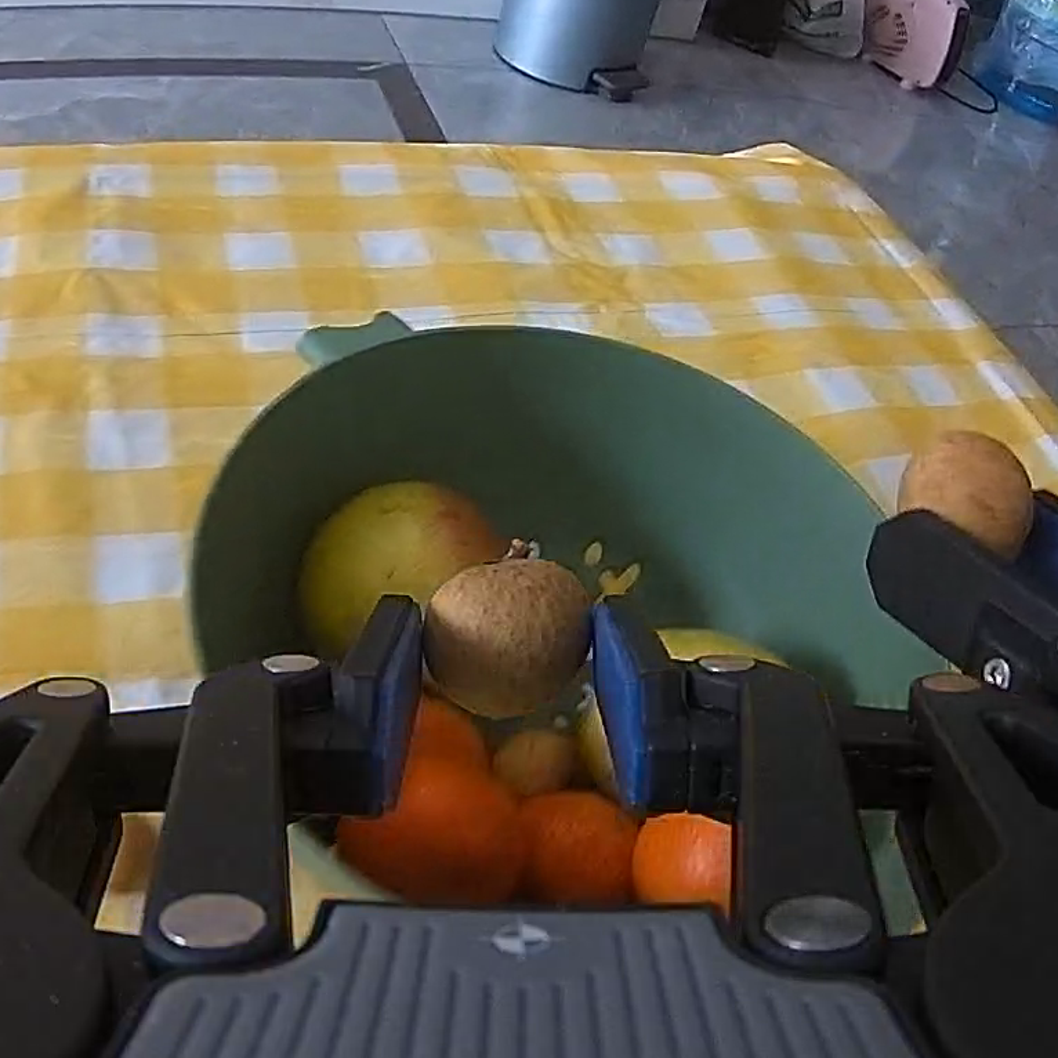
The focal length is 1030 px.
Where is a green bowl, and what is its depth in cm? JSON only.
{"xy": [692, 450], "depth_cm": 32.8}
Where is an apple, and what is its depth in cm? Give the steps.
Pixel: (390, 560)
Edge pixels: (299, 605), (471, 500)
Span in the image = √((471 - 299)² + (605 - 500)²) = 202 px
Actual span ≈ 5.7 cm
Distance from the camera = focal length × actual span / span in the image = 1030 × 5.7 / 202 = 29.1 cm
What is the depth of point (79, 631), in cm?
28.8
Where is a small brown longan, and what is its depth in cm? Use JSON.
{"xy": [510, 634], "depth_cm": 14.2}
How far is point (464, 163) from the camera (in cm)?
54.3
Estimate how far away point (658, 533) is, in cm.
34.2
